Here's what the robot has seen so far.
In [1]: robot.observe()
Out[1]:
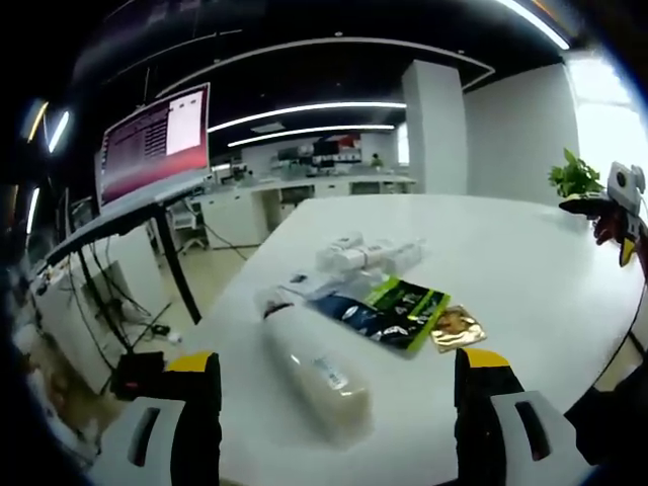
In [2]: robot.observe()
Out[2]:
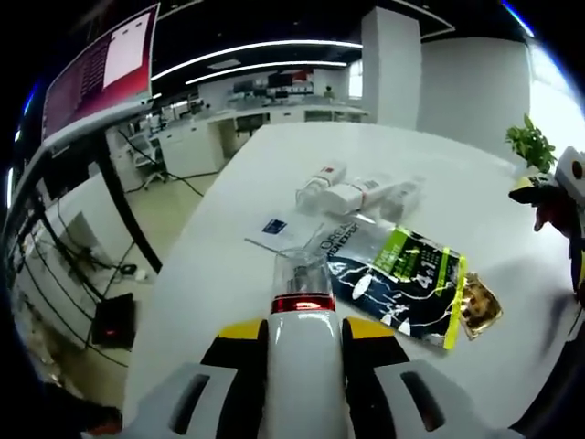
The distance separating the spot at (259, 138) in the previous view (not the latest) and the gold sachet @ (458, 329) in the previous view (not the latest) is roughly 581.3 centimetres.
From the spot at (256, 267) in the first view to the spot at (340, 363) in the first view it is 29.5 centimetres.
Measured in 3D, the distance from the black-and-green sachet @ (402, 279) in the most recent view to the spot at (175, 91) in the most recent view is 603.3 centimetres.
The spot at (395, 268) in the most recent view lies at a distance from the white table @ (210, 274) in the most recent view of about 17.1 centimetres.
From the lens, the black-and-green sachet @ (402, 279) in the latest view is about 15.0 centimetres away.
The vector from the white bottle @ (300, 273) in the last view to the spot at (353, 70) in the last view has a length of 548.2 centimetres.
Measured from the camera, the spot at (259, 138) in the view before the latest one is 467.7 centimetres away.
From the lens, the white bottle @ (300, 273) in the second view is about 11.3 centimetres away.
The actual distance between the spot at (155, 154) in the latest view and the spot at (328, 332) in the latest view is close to 328.6 centimetres.
